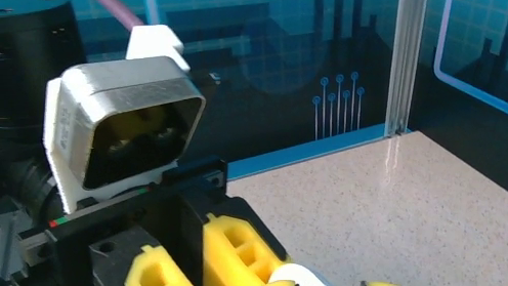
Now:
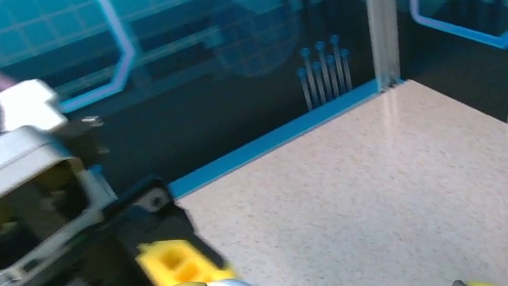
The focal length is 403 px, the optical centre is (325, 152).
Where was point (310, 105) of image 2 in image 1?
[317, 134]
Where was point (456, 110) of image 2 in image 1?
[459, 168]
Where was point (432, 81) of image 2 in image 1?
[440, 136]
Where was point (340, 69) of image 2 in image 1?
[352, 106]
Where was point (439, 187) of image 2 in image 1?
[436, 239]
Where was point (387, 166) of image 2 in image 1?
[386, 208]
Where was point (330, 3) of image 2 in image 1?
[358, 41]
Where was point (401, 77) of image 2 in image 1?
[409, 127]
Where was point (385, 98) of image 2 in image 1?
[391, 143]
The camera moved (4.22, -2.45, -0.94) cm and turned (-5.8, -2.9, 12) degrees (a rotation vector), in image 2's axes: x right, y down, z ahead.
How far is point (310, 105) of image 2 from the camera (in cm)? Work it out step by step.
Same point in image 1: (317, 134)
Lens distortion: small
Corrected for the turn = (317, 134) rotated by (5.8, 2.9, -12) degrees = (329, 93)
Parallax in x = 329 - 310 = 19 px
Pixels from centre = 329 - 325 = 4 px
Depth = (focal length · move right - pixels from centre · move ahead) / parallax = (403 · 4.22 - 4 · (-0.94)) / 19 = (1700.66 - (-3.76)) / 19 = 1704.42 / 19 = 89.7 cm
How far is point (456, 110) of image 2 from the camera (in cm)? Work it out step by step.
Same point in image 1: (459, 168)
Lens distortion: small
Corrected for the turn = (459, 168) rotated by (5.8, 2.9, -12) degrees = (479, 96)
Parallax in x = 479 - 456 = 23 px
Pixels from centre = 479 - 325 = 154 px
Depth = (focal length · move right - pixels from centre · move ahead) / parallax = (403 · 4.22 - 154 · (-0.94)) / 23 = (1700.66 - (-144.76)) / 23 = 1845.42 / 23 = 80.2 cm
